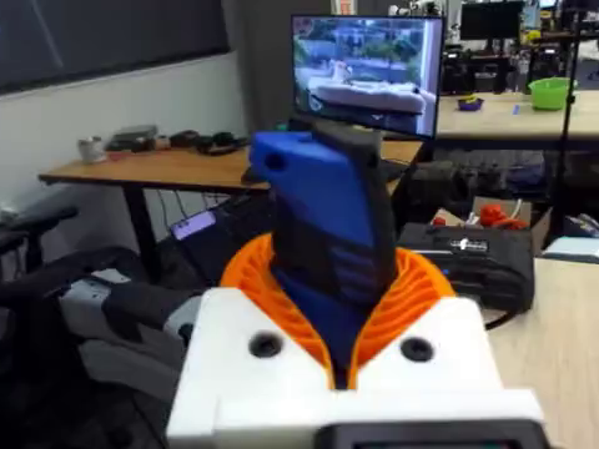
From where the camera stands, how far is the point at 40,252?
6.180ft

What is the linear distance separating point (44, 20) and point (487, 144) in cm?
214.3

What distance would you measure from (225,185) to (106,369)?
1221 mm

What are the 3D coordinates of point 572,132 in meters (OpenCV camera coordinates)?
(1.152, -0.388, 1.856)

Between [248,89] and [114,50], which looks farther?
[248,89]

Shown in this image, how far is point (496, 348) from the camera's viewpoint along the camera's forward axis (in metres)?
0.628

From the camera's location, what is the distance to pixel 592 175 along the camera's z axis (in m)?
2.246

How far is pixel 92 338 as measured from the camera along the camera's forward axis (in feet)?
1.692

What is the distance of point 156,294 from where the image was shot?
481 millimetres

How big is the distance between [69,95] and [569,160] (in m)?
2.613

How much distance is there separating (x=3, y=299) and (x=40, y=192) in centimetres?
107.6

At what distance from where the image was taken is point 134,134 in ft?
7.815

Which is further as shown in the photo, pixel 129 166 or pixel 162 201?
pixel 162 201

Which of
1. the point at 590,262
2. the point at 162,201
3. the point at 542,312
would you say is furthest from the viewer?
the point at 162,201

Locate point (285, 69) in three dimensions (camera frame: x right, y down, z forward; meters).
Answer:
(-0.102, -1.137, 3.328)

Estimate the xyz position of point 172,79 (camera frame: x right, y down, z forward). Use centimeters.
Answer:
(-79.7, -92.2, 292.4)

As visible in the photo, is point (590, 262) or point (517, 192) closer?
point (590, 262)

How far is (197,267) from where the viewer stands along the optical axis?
40.64 inches

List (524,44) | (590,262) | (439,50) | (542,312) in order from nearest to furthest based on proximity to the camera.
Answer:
(542,312)
(590,262)
(439,50)
(524,44)

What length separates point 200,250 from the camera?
42.58 inches

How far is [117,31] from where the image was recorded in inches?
100.82

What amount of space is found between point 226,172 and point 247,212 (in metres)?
0.717

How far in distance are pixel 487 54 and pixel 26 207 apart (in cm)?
436.2
